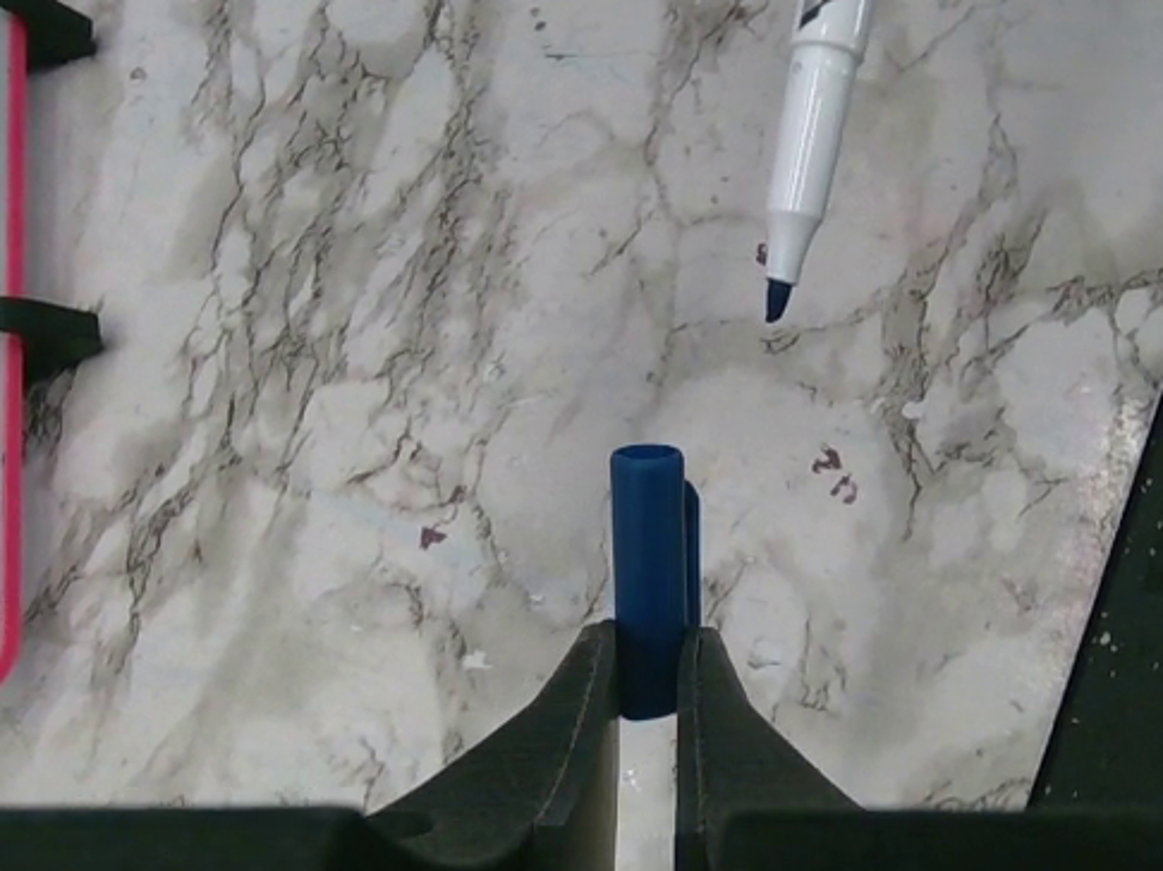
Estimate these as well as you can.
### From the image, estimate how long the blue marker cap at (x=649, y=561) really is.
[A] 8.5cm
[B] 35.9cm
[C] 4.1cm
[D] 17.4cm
[C] 4.1cm

